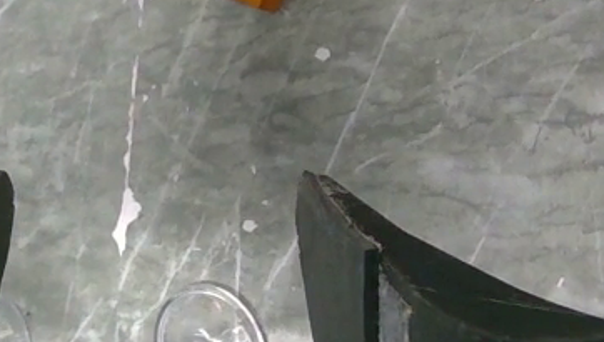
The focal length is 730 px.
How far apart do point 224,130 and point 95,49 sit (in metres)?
0.105

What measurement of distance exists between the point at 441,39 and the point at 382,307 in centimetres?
25.4

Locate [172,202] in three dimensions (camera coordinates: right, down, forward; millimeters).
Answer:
(-72, 17, 397)

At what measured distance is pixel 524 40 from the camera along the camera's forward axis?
1.027ft

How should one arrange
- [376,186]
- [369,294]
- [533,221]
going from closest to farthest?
[369,294] → [533,221] → [376,186]

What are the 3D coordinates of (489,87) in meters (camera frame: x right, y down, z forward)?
(0.078, -0.036, 0.320)

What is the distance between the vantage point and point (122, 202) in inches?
16.27

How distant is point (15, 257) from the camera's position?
1.496 ft

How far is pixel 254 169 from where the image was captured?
1.225ft

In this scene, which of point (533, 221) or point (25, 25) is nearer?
point (533, 221)

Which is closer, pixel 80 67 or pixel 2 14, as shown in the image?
pixel 80 67

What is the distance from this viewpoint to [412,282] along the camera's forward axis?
9.0 centimetres

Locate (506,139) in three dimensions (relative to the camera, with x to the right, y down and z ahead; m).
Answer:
(0.083, -0.014, 0.318)

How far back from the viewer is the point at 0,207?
0.444 ft

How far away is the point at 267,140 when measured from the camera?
36.9 centimetres

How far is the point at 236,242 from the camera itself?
1.247ft

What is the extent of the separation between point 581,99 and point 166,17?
0.213 metres

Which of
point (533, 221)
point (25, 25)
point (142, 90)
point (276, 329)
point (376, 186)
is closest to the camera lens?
point (533, 221)

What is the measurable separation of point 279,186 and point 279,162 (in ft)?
0.038

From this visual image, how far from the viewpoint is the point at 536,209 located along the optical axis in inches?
12.38

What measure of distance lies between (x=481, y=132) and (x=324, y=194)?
0.207m

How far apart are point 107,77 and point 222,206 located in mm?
109

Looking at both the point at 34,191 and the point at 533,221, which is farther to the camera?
the point at 34,191
